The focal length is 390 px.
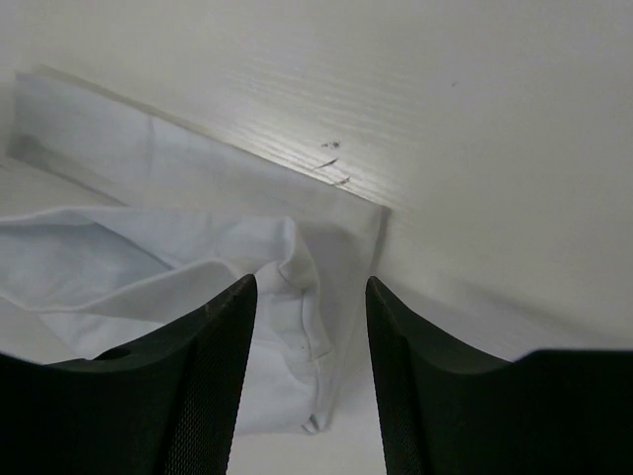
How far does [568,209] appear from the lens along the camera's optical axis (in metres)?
0.19

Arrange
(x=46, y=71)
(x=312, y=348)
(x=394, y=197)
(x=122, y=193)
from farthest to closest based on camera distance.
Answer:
(x=46, y=71) > (x=122, y=193) > (x=394, y=197) > (x=312, y=348)

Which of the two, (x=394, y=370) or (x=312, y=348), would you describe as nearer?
(x=394, y=370)

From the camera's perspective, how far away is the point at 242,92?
9.71 inches

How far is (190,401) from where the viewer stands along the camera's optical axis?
7.8 centimetres

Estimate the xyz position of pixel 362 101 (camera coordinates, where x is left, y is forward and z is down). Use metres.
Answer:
(-0.021, 0.221, -0.076)

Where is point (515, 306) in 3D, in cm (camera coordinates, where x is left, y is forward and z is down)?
(-9.7, 19.6, 3.6)

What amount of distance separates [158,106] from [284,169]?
0.11 meters

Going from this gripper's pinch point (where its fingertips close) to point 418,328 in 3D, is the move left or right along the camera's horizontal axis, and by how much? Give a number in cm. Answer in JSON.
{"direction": "right", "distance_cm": 2.9}

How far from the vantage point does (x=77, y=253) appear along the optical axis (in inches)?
9.39

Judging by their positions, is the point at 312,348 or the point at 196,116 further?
the point at 196,116

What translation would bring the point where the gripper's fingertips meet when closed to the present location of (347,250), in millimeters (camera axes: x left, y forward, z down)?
(-19, 75, -10)

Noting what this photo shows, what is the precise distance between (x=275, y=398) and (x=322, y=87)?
178mm

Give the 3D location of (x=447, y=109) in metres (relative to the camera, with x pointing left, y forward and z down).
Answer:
(-0.065, 0.206, -0.067)

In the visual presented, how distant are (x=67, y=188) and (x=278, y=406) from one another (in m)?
0.23

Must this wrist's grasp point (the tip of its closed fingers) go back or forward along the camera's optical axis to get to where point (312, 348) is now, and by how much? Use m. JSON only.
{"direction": "forward", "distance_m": 0.038}

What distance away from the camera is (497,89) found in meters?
0.20

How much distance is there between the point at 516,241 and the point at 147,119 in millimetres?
248

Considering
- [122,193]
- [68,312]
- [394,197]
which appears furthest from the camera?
[122,193]

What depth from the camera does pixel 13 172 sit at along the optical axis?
313 millimetres

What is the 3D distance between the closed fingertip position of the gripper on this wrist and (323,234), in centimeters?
8.2

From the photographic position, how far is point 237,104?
24.8 centimetres

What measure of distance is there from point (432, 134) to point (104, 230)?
0.20 metres

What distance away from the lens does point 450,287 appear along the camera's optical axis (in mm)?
207

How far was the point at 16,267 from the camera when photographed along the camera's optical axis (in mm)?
239

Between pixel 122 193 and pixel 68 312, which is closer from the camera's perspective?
pixel 68 312

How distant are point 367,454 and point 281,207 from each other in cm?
15.4
